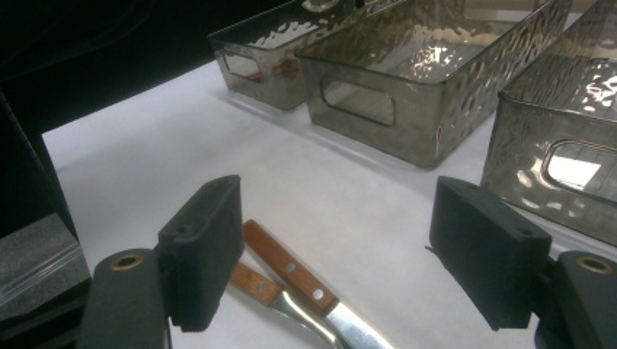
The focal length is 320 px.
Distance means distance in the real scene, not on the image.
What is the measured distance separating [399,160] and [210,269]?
0.23 m

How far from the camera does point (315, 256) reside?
0.711ft

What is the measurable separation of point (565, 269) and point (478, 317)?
0.13 meters

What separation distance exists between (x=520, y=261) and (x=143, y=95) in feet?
1.84

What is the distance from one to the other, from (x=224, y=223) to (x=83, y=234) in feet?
0.89

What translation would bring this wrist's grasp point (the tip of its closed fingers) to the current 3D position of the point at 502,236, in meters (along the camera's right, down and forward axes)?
(0.034, 0.005, -0.043)

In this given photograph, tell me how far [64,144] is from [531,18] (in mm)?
554

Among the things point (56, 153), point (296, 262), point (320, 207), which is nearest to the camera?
point (296, 262)

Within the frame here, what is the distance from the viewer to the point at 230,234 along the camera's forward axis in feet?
0.29

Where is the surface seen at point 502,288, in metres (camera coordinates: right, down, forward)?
(0.044, 0.025, 0.070)

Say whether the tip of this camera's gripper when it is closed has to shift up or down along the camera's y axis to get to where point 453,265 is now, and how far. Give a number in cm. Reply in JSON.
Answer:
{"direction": "down", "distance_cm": 1.7}

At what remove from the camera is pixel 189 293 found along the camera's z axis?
68 millimetres

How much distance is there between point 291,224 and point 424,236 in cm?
9.6

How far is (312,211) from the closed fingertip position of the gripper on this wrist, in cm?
13.8

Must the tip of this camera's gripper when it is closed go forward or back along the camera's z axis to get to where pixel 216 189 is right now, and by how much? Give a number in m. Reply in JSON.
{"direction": "back", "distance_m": 0.023}

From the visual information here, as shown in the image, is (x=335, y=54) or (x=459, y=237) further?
(x=335, y=54)

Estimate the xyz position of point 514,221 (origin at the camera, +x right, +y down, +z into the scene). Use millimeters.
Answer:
(47, 11, 72)

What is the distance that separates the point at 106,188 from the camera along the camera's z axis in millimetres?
330

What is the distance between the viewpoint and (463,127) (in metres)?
0.26

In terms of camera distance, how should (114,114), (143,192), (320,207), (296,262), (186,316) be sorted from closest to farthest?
(186,316), (296,262), (320,207), (143,192), (114,114)

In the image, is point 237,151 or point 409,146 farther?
point 237,151

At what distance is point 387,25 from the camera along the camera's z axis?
0.39 metres

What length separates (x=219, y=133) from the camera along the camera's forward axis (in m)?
0.37

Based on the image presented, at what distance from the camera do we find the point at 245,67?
38.9 centimetres

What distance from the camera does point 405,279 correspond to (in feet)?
0.63

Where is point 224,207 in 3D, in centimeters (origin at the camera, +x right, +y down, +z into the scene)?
(-2.2, 0.8, 8.3)

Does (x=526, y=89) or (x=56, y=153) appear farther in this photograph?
(x=56, y=153)
